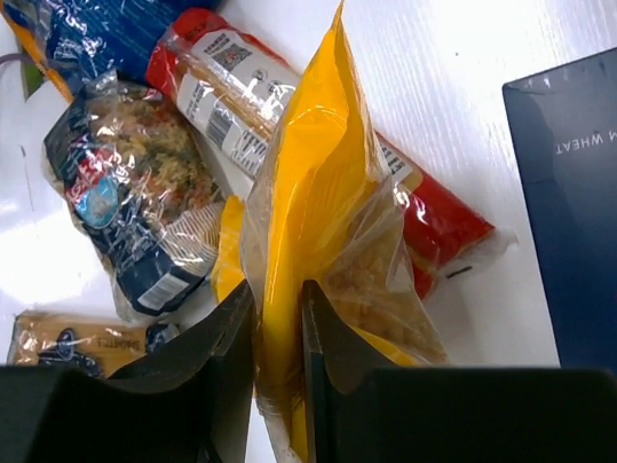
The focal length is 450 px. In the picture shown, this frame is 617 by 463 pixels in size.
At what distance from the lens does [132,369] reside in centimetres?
7.6

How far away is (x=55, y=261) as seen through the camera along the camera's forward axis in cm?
48.2

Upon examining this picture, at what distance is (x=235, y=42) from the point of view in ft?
1.069

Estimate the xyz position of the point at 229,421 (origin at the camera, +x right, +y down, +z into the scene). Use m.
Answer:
(-0.016, 0.038, 0.090)

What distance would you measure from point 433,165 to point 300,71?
12.1 centimetres

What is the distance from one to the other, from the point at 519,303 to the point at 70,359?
39.2 cm

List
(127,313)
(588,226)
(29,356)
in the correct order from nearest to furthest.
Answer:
(588,226)
(127,313)
(29,356)

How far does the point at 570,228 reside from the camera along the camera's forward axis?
186 millimetres

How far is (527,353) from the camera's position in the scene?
0.864 ft

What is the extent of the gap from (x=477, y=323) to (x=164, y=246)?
0.709 feet

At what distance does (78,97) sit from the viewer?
0.355 m

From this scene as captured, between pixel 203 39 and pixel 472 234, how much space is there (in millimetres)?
235

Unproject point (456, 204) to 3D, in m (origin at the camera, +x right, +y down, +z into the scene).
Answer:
(0.085, -0.016, 0.261)

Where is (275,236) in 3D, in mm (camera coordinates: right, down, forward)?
(-9, 1, 122)

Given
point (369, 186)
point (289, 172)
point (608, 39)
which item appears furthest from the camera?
point (608, 39)

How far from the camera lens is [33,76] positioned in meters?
0.492

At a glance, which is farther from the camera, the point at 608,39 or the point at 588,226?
the point at 608,39

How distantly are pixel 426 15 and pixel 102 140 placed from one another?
0.244m

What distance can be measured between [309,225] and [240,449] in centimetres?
6.1

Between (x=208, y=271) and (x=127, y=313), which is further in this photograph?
(x=127, y=313)

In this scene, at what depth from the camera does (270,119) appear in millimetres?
309

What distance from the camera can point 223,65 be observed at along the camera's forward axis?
323 mm

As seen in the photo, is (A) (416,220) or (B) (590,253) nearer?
(B) (590,253)
